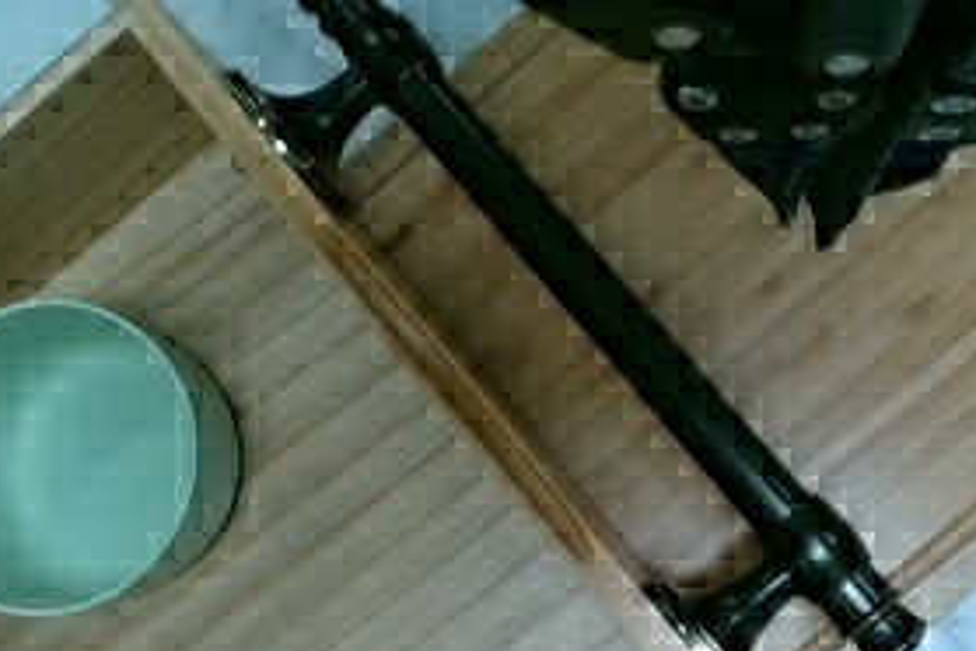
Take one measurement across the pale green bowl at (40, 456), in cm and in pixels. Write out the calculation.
Real size: about 11.9 cm
Opposite edges: (12, 304), (114, 595)
Size in pixels = sqrt((114 - 12)^2 + (595 - 304)^2) = 308 px
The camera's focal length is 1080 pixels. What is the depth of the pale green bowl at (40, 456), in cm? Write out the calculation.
Depth = focal length * real size / size in pixels = 1080 * 11.9 / 308 = 41.7 cm
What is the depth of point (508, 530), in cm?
42.9
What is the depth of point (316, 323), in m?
0.44
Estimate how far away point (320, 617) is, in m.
0.43
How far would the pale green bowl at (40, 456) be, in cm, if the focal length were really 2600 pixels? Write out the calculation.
Depth = focal length * real size / size in pixels = 2600 * 11.9 / 308 = 100.5 cm
